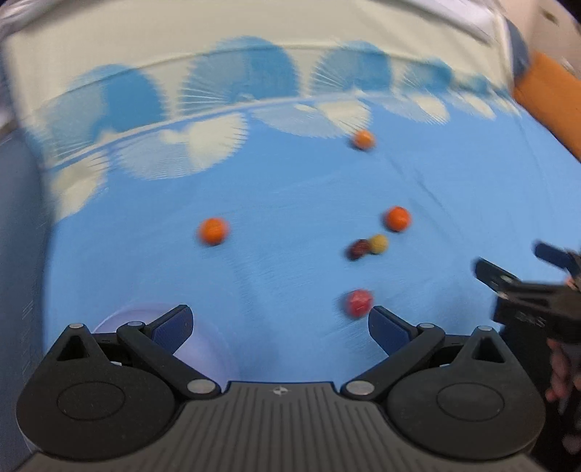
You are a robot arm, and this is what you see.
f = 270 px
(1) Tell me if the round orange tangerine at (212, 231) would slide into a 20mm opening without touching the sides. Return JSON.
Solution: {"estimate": false}
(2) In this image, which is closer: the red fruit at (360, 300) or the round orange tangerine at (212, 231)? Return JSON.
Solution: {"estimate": "red fruit"}
